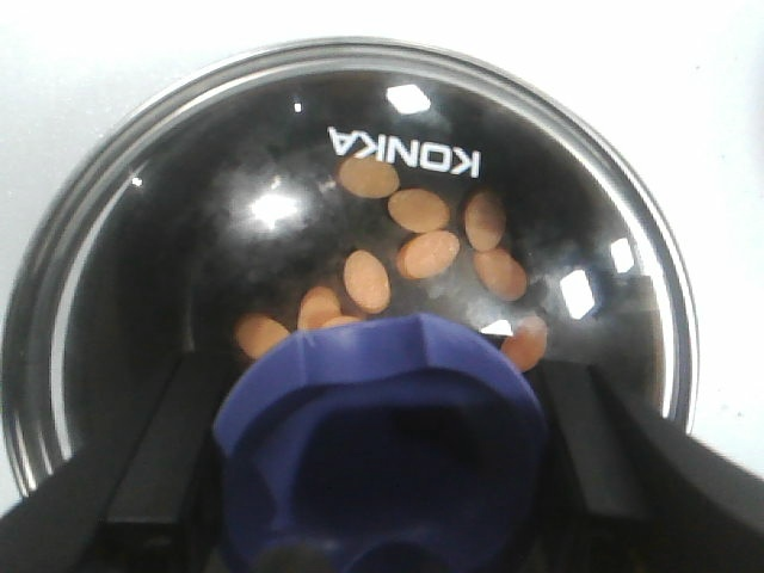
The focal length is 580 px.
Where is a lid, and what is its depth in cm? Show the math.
Position in the image: (128, 241)
Opposite edges: (17, 281), (659, 216)
Span in pixels = √((659 - 17)² + (281 - 216)²) = 645 px
True span ≈ 18.2 cm
Distance = focal length · true span / span in pixels = 580 · 18.2 / 645 = 16.4 cm
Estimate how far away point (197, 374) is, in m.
0.096
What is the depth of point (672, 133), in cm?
25.0
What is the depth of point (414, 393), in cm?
9.0
